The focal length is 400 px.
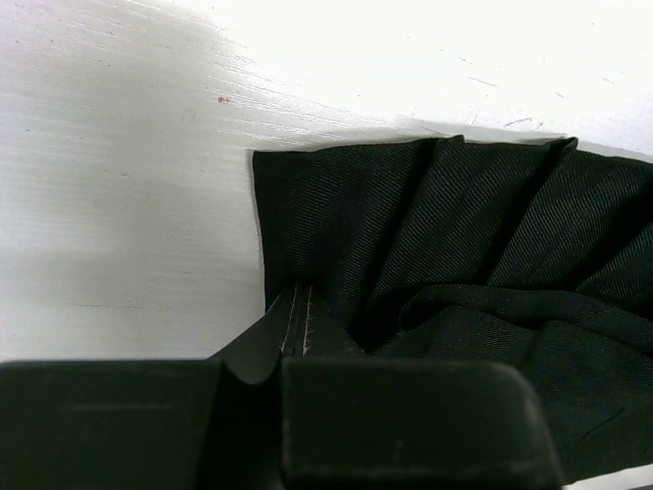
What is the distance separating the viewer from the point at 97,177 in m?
0.110

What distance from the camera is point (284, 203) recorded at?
12.6cm

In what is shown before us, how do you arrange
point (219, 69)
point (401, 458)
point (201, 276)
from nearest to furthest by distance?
1. point (401, 458)
2. point (219, 69)
3. point (201, 276)

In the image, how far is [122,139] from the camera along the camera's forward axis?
106 millimetres

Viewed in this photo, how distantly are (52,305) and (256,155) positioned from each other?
0.266ft

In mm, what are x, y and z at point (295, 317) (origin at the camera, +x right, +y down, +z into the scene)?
(-6, 18, 107)

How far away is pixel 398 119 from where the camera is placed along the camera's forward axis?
12.4 cm

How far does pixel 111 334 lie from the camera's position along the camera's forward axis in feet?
0.452

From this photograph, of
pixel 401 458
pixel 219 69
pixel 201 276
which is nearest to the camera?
pixel 401 458

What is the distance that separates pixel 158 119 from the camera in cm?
10.6

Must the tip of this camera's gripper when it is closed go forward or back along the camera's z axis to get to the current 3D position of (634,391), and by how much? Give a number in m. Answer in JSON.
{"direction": "forward", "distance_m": 0.052}

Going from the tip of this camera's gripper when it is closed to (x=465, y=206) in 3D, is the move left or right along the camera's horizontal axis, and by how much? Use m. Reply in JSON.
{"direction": "right", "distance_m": 0.057}

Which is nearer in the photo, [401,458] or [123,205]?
[401,458]

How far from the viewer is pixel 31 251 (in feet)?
0.379

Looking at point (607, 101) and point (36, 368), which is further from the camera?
point (607, 101)

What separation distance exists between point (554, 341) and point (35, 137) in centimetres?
20.8

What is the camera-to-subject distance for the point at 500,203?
5.67 inches

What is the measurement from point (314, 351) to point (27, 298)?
0.098 m

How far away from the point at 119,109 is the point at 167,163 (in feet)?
0.059

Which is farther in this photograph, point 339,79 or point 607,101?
point 607,101

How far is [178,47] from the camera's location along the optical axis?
0.323ft

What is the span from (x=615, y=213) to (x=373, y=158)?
10.6cm

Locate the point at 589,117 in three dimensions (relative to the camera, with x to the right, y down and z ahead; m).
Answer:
(0.098, -0.047, 0.144)

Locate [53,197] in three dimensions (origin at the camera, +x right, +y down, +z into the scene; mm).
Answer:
(-73, -14, 109)

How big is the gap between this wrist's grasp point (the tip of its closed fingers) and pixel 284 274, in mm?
14

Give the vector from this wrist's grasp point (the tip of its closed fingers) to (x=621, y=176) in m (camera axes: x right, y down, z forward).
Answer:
(0.120, -0.044, 0.000)

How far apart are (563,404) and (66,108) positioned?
24.1 centimetres
